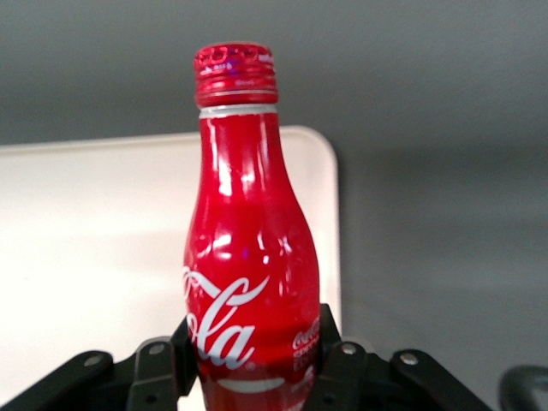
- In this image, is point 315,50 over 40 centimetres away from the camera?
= No.
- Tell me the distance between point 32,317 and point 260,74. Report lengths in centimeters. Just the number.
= 35.7
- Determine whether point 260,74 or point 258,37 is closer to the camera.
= point 260,74
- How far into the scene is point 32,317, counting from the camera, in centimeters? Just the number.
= 32.1
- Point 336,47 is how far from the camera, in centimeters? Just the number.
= 27.5
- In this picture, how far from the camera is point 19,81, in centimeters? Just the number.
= 31.3
